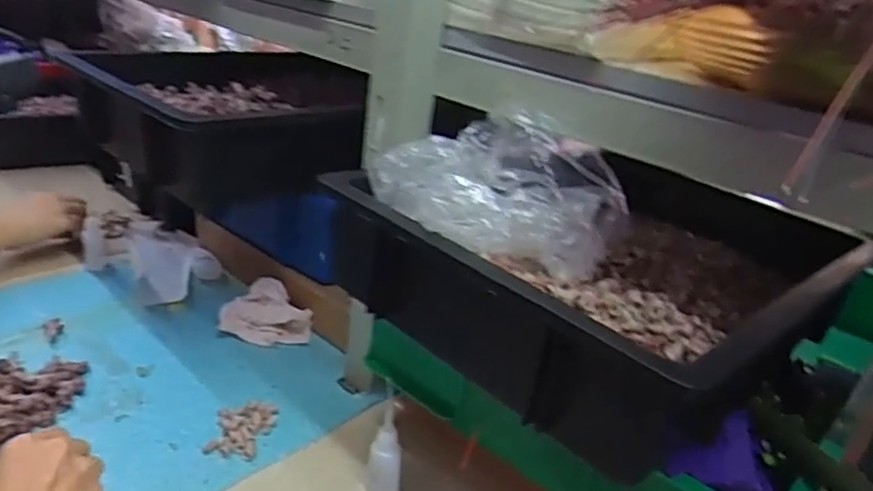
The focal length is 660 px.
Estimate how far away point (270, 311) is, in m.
0.728
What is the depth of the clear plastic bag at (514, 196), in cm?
48.6
